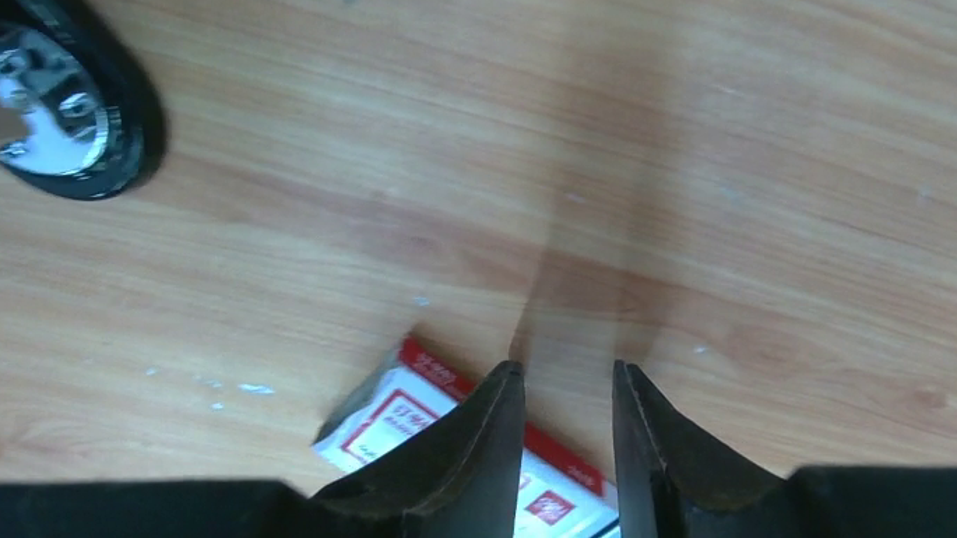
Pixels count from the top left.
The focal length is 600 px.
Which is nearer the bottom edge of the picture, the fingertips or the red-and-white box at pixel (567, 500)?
The red-and-white box at pixel (567, 500) is nearer the bottom of the picture than the fingertips.

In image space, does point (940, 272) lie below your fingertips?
No.

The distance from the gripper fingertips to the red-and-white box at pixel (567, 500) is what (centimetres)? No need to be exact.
My estimate: 4 centimetres.

